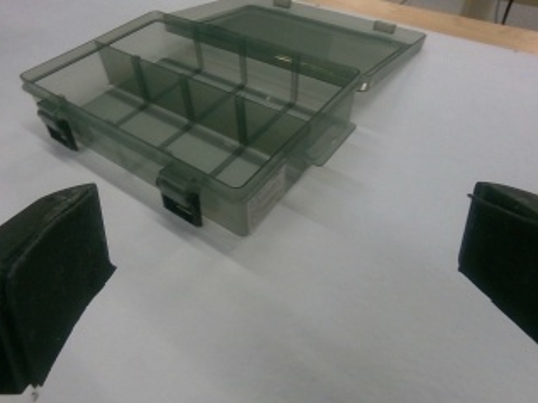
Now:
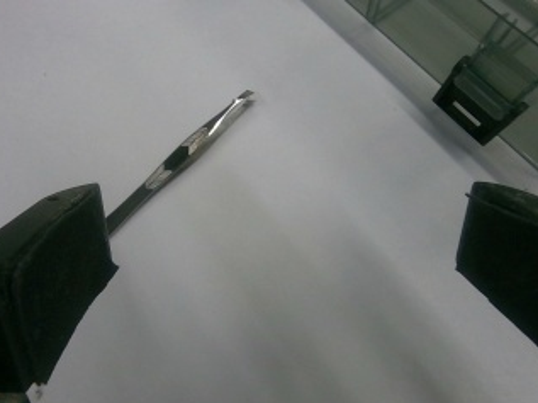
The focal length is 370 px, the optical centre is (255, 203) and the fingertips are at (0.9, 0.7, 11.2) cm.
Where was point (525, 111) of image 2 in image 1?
[199, 197]
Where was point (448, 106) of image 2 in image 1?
[173, 208]
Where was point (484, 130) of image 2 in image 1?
[191, 216]
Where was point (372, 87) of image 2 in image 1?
[128, 208]
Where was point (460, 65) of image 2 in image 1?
[158, 181]
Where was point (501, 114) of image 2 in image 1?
[187, 203]
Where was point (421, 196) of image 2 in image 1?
[163, 270]
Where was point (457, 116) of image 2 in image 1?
[179, 212]
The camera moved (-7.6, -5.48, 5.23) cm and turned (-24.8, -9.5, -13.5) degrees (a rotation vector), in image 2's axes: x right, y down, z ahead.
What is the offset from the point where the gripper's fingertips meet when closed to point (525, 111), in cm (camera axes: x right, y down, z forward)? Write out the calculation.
Same point in image 1: (199, 197)
Lens distortion: small
Corrected for the turn = (199, 197) rotated by (24.8, 9.5, 13.5) degrees = (282, 20)
Shift in x = 282 - 525 = -243 px
Pixels from centre = 282 - 255 = 27 px
Depth = (focal length * move right - pixels from centre * move ahead) / shift = (370 * (-7.6) - 27 * 5.23) / (-243) = (-2812 - 141.21) / (-243) = -2953.21 / (-243) = 12.2 cm
Right of the camera = (x - centre x) * depth / focal length = (525 - 255) * 12.2 / 370 = 8.9 cm
Down from the camera = (y - centre y) * depth / focal length = (111 - 203) * 12.2 / 370 = -3.0 cm
Offset = (right, down, depth) - fingertips = (8.9, -3.0, 12.2) - (0.9, 0.7, 11.2) = (8.0, -3.7, 1.0) cm
Would closing now pinch that exact spot? no
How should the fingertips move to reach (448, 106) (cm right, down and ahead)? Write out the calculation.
Same point in image 1: (173, 208)
Lens distortion: small
Corrected for the turn = (173, 208) rotated by (24.8, 9.5, 13.5) degrees = (252, 27)
Shift in x = 252 - 448 = -196 px
Pixels from centre = 252 - 255 = -3 px
Depth = (focal length * move right - pixels from centre * move ahead) / shift = (370 * (-7.6) - (-3) * 5.23) / (-196) = (-2812 - (-15.69)) / (-196) = -2796.31 / (-196) = 14.3 cm
Right of the camera = (x - centre x) * depth / focal length = (448 - 255) * 14.3 / 370 = 7.5 cm
Down from the camera = (y - centre y) * depth / focal length = (106 - 203) * 14.3 / 370 = -3.7 cm
Offset = (right, down, depth) - fingertips = (7.5, -3.7, 14.3) - (0.9, 0.7, 11.2) = (6.6, -4.4, 3.1) cm
Would closing now pinch that exact spot? no
